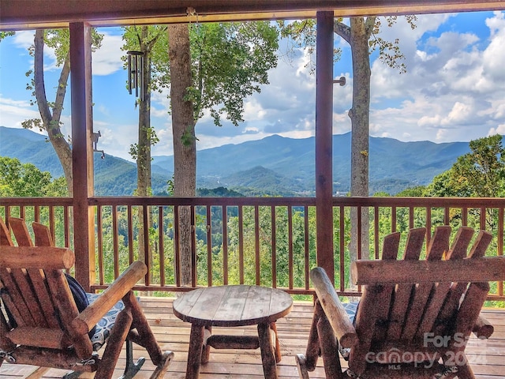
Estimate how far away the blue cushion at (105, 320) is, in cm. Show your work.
Edge pixels: (93, 293), (97, 351)
True size: about 29.5 cm
Size in the image = sqrt((97 - 93)^2 + (351 - 293)^2) = 58 px
Focal length: about 360 px
Depth = focal length * true size / size in the image = 360 * 29.5 / 58 = 183.1 cm
